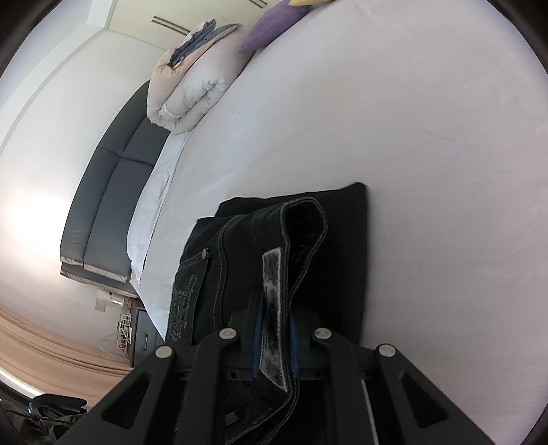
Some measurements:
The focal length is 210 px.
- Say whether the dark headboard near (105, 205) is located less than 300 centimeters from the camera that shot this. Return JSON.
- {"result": true}
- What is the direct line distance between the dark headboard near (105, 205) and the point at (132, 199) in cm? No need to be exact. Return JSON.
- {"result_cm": 24}
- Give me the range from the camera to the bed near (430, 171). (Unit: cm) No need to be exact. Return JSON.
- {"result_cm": 11}
